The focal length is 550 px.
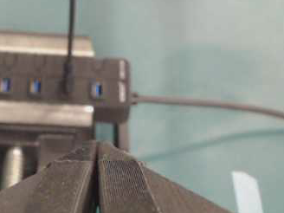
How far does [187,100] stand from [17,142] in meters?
0.138

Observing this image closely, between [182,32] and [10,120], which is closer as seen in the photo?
[10,120]

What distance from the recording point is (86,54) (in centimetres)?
39.5

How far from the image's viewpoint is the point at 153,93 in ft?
1.474

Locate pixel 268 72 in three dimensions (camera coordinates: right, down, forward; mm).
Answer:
(109, -29, 483)

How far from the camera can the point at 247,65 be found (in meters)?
0.484

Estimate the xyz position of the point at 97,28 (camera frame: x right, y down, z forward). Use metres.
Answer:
(-0.039, -0.069, 0.486)

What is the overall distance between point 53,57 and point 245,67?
180mm

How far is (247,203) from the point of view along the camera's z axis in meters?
0.398

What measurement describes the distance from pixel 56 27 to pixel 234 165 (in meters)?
0.193

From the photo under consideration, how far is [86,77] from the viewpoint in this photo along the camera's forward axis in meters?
0.379

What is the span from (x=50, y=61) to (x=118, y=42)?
10.8 centimetres

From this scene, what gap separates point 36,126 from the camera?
0.352 m

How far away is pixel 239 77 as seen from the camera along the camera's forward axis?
0.474 metres

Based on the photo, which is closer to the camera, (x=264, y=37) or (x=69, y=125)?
(x=69, y=125)

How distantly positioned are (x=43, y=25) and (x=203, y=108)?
0.511 feet

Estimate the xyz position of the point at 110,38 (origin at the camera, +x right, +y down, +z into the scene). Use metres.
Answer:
(-0.027, -0.059, 0.480)

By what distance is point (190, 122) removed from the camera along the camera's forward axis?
437mm

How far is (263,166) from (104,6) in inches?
8.04

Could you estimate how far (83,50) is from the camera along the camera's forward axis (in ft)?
1.304
